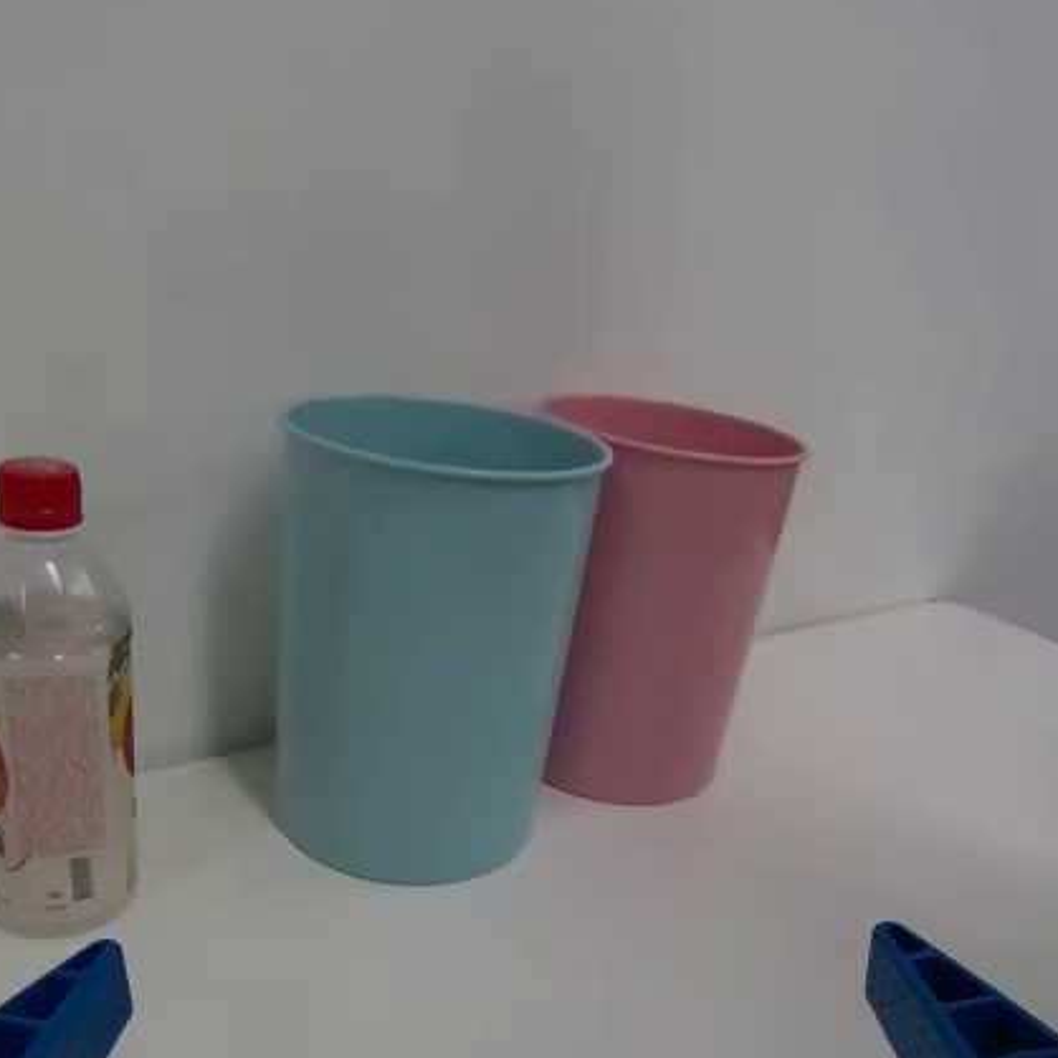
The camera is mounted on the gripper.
| width across the light blue bin at (429, 601) | 14.0 cm. |
| distance the light blue bin at (429, 601) to the bottle at (44, 644) | 15.8 cm. |
| the light blue bin at (429, 601) size along longest axis | 26.1 cm. |
| the red cap at (24, 492) depth | 37.8 cm. |
| camera-nearest of the pink bin at (687, 532) and the light blue bin at (429, 601) | The light blue bin. |
